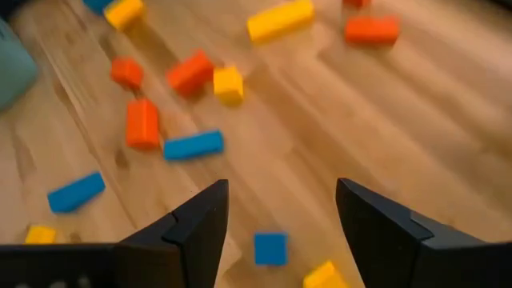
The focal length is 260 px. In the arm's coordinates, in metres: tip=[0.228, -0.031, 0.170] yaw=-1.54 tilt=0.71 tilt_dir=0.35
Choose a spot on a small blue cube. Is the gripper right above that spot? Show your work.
Small blue cube: pixel (270, 251)
Where the gripper would land: (314, 212)
Offset right in the picture ≈ -0.043 m
Offset up in the picture ≈ -0.039 m
Picture right, in the arm's axes = (cos(yaw), sin(yaw)) = (cos(-1.54), sin(-1.54)) = (0.031, -1.000)
Picture up, in the arm's axes = (-sin(yaw), cos(yaw)) = (1.000, 0.031)
Move = offset right * picture right + offset up * picture up = -0.043 * (0.031, -1.000) + (-0.039) * (1.000, 0.031) = (-0.040, 0.042) m
Target = tip + move = (0.228, -0.031) + (-0.040, 0.042) = (0.188, 0.011) m
Distance to move = sqrt((-0.040)^2 + 0.042^2) = 0.058 m
Lined up (within 0.02 m)? 0.058 >= 0.02, so no
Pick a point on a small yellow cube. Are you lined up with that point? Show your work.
Small yellow cube: pixel (228, 81)
Where the gripper would land: (314, 212)
Offset right in the picture ≈ -0.095 m
Offset up in the picture ≈ 0.157 m
Picture right, in the arm's axes = (cos(yaw), sin(yaw)) = (cos(-1.54), sin(-1.54)) = (0.031, -1.000)
Picture up, in the arm's axes = (-sin(yaw), cos(yaw)) = (1.000, 0.031)
Move = offset right * picture right + offset up * picture up = -0.095 * (0.031, -1.000) + 0.157 * (1.000, 0.031) = (0.154, 0.100) m
Target = tip + move = (0.228, -0.031) + (0.154, 0.100) = (0.382, 0.069) m
Distance to move = sqrt(0.154^2 + 0.100^2) = 0.184 m
Lined up (within 0.02 m)? 0.184 >= 0.02, so no
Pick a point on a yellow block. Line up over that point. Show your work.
Yellow block: pixel (285, 18)
Where the gripper would land: (314, 212)
Offset right in the picture ≈ -0.024 m
Offset up in the picture ≈ 0.253 m
Picture right, in the arm's axes = (cos(yaw), sin(yaw)) = (cos(-1.54), sin(-1.54)) = (0.031, -1.000)
Picture up, in the arm's axes = (-sin(yaw), cos(yaw)) = (1.000, 0.031)
Move = offset right * picture right + offset up * picture up = -0.024 * (0.031, -1.000) + 0.253 * (1.000, 0.031) = (0.252, 0.032) m
Target = tip + move = (0.228, -0.031) + (0.252, 0.032) = (0.480, 0.001) m
Distance to move = sqrt(0.252^2 + 0.032^2) = 0.254 m
Lined up to begin with (within 0.02 m)? 0.254 >= 0.02, so no
